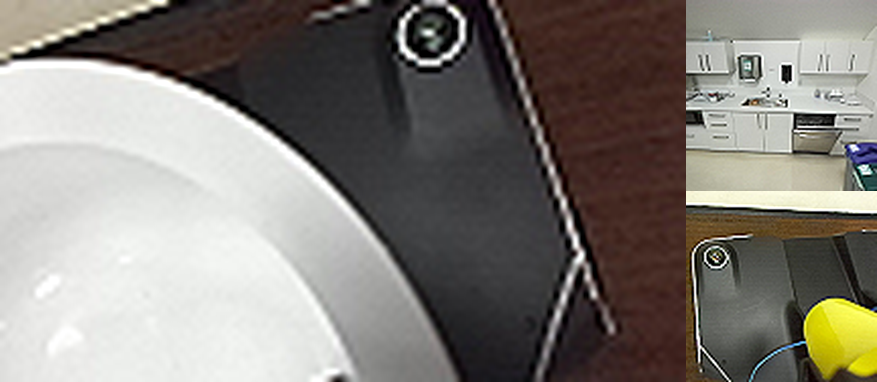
From this vantage point, how far off is the white bowl near column 74, row 288?
A) 16.3 cm B) 7.0 cm C) 10.7 cm
A

Estimate the distance between the camera and the spot at pixel column 534, row 211.
A) 208.0 cm B) 120.3 cm C) 40.3 cm D) 69.6 cm
C

Are the camera and the spot at pixel column 199, row 319 less than 30 cm apart?
A) No B) Yes
B

Okay, how far behind the spot at pixel column 2, row 115 does the spot at pixel column 587, row 247 sit?
A) 53.9 cm B) 27.1 cm C) 6.9 cm D) 13.7 cm
B

From the camera's viewpoint, is the spot at pixel column 527, row 312 closer in than the spot at pixel column 313, row 367?
A) No B) Yes
A

